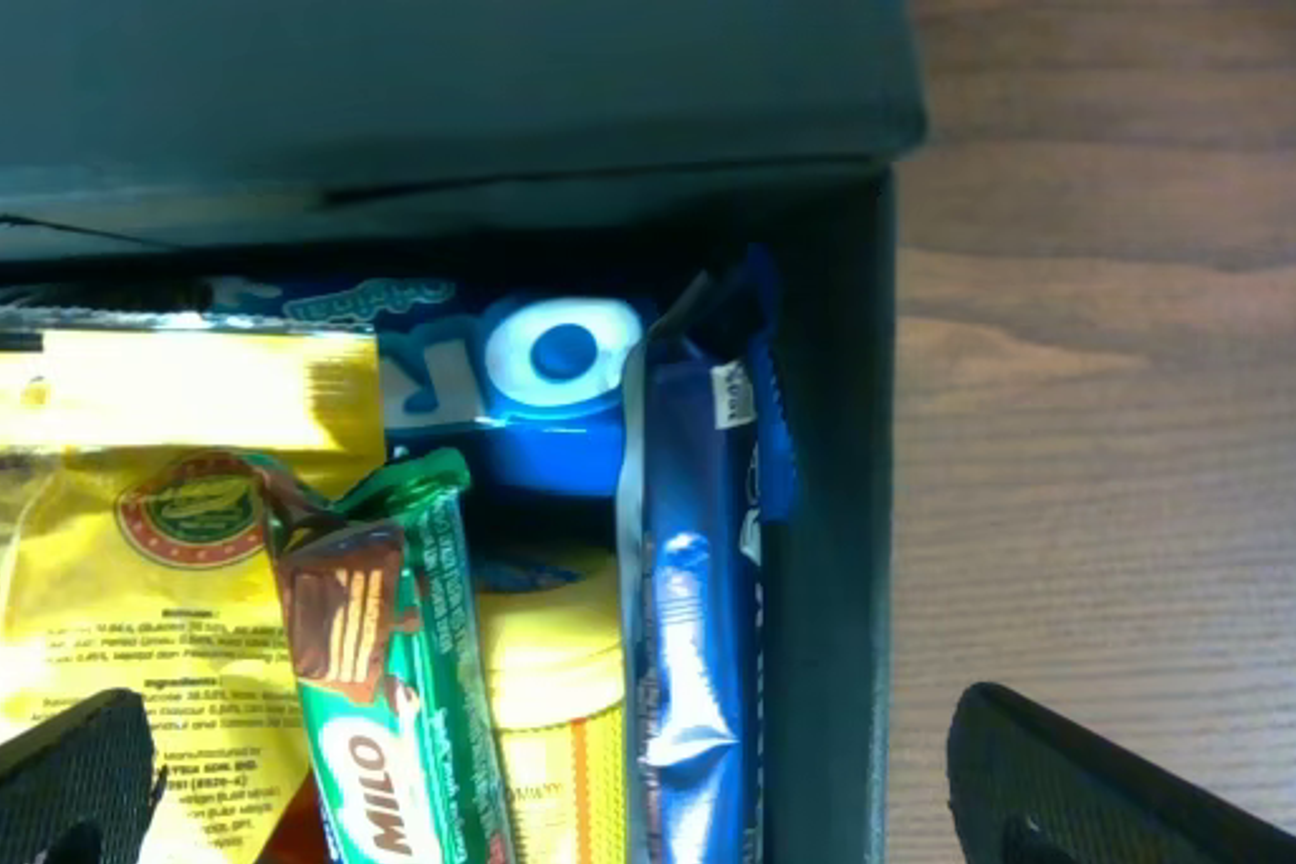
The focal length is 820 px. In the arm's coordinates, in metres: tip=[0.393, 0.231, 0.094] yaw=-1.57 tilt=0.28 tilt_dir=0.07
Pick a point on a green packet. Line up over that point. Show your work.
Green packet: at (375, 584)
Spot straight below the gripper: (544, 604)
Gap right in the image ≈ -0.024 m
Gap up in the image ≈ 0.012 m
Image right, in the arm's axes = (cos(yaw), sin(yaw)) = (cos(-1.57), sin(-1.57)) = (0.001, -1.000)
Image up, in the arm's axes = (-sin(yaw), cos(yaw)) = (1.000, 0.001)
Move = gap right × image right + gap up × image up = -0.024 × (0.001, -1.000) + 0.012 × (1.000, 0.001) = (0.012, 0.024) m
Target = tip + move = (0.393, 0.231) + (0.012, 0.024) = (0.405, 0.255) m
Distance to move = √(0.012² + 0.024²) = 0.027 m
Lined up already (within 0.02 m)? 0.027 ≥ 0.02, so no
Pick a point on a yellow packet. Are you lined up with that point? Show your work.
Yellow packet: at (3, 539)
Spot straight below the gripper: (544, 604)
Gap right in the image ≈ -0.087 m
Gap up in the image ≈ 0.014 m
Image right, in the arm's axes = (cos(yaw), sin(yaw)) = (cos(-1.57), sin(-1.57)) = (0.001, -1.000)
Image up, in the arm's axes = (-sin(yaw), cos(yaw)) = (1.000, 0.001)
Move = gap right × image right + gap up × image up = -0.087 × (0.001, -1.000) + 0.014 × (1.000, 0.001) = (0.014, 0.087) m
Target = tip + move = (0.393, 0.231) + (0.014, 0.087) = (0.407, 0.318) m
Distance to move = √(0.014² + 0.087²) = 0.088 m
Lined up (within 0.02 m)? 0.088 ≥ 0.02, so no
